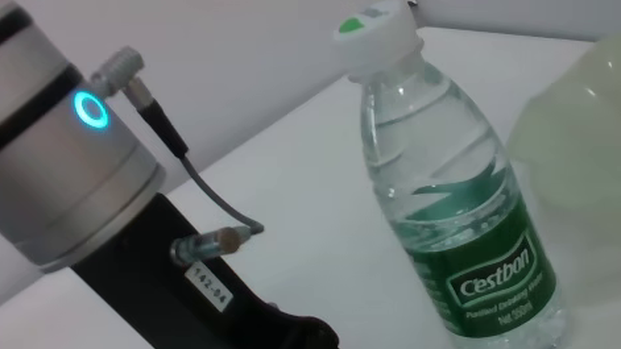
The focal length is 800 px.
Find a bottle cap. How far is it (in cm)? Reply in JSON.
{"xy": [375, 38], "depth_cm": 30.3}
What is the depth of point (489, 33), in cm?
76.7
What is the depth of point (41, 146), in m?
0.260
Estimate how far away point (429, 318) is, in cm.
45.4
